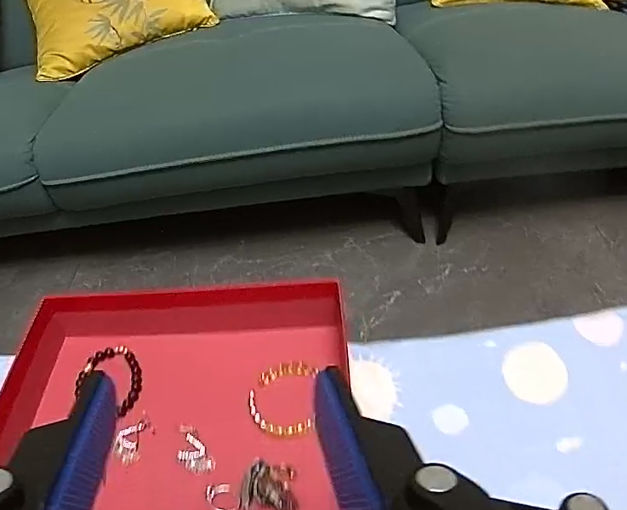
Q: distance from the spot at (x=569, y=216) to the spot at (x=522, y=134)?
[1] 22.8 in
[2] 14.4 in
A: 2
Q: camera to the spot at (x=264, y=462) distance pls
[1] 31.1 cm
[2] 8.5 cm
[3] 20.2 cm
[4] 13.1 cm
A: 1
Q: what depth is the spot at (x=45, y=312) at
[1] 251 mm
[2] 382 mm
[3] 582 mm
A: 2
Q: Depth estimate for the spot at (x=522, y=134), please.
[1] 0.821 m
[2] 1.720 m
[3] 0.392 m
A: 1
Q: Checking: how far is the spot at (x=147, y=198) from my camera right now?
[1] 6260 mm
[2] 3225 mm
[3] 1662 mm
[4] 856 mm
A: 4
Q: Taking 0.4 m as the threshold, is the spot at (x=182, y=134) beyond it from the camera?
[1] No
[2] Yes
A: 2
